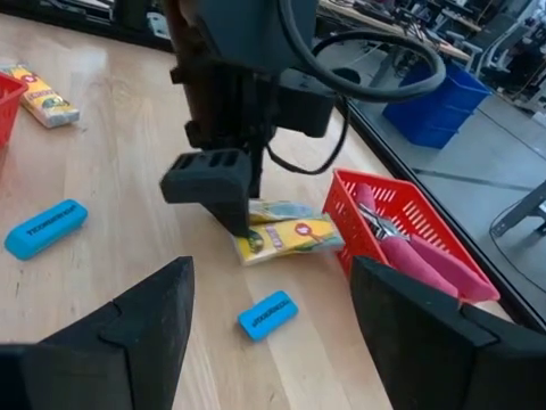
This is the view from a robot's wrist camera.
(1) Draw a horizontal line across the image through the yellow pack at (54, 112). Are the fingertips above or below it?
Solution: Below
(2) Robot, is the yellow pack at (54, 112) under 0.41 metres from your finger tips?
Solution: Yep
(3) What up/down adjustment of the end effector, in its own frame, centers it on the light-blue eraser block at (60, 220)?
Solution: 0.049 metres down
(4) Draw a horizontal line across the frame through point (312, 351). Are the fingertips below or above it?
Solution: Above
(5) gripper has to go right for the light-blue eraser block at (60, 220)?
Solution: Nope
